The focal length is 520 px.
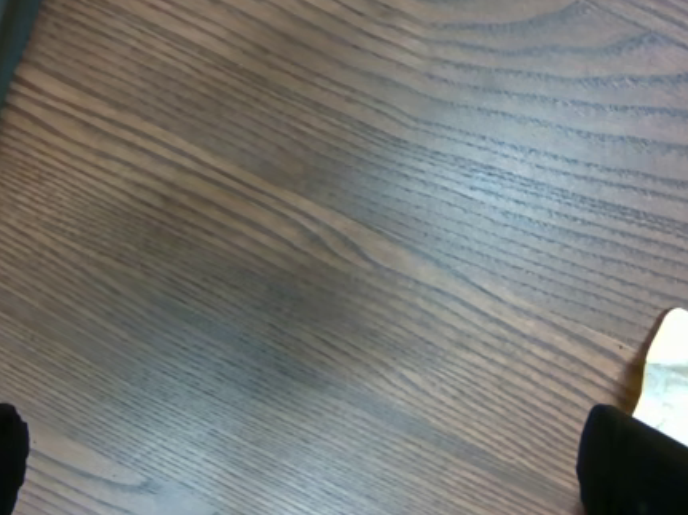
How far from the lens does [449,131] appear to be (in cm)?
22.9

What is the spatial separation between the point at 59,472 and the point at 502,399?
222 mm

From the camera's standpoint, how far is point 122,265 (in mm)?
236

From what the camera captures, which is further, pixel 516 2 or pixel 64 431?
pixel 64 431

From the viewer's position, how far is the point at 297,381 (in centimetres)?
24.6

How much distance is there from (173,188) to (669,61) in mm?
219

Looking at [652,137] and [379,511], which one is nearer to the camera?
[652,137]

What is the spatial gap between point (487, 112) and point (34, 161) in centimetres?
20.6

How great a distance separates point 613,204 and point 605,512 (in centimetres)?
17.8

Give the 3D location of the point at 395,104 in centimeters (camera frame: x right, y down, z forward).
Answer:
(2.2, -6.6, 22.7)

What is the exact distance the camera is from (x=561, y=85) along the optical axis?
227 millimetres

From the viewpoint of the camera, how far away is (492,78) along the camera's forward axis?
0.23m

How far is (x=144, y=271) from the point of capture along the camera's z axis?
23.6cm

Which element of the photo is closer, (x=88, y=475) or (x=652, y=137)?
(x=652, y=137)

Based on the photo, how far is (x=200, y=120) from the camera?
0.23 meters

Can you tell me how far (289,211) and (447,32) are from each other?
0.333 feet

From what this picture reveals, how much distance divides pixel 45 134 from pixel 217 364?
134 mm

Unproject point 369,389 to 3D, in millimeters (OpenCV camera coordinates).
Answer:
(11, 62, 247)

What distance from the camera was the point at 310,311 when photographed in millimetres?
240

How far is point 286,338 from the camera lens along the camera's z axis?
0.795 ft

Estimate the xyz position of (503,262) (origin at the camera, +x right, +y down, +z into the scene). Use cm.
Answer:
(7.0, 0.2, 23.8)
